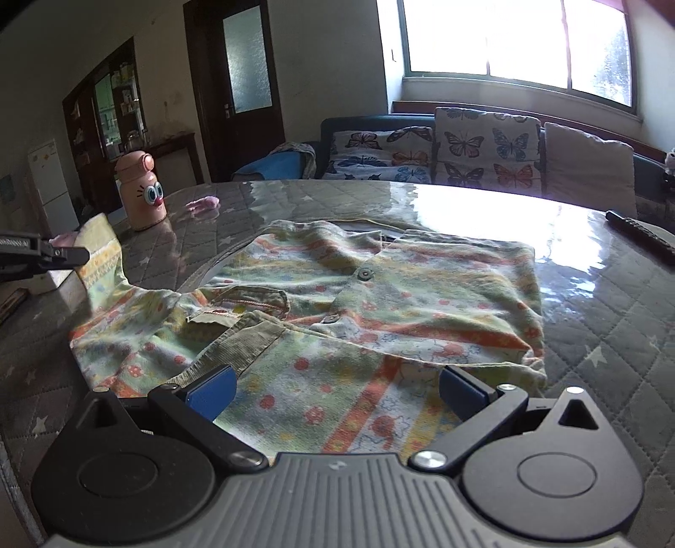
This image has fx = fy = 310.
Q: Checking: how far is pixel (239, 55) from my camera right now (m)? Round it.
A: That's 2.08 m.
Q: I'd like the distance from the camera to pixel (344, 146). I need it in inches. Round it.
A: Looks like 68 in.
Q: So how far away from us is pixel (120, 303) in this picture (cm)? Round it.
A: The camera is 29 cm from pixel (120, 303).
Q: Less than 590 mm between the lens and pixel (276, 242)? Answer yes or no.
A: Yes
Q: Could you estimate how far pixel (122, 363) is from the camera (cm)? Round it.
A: 21 cm or so.
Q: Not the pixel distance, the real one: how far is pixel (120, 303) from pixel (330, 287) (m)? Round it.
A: ~0.24 m
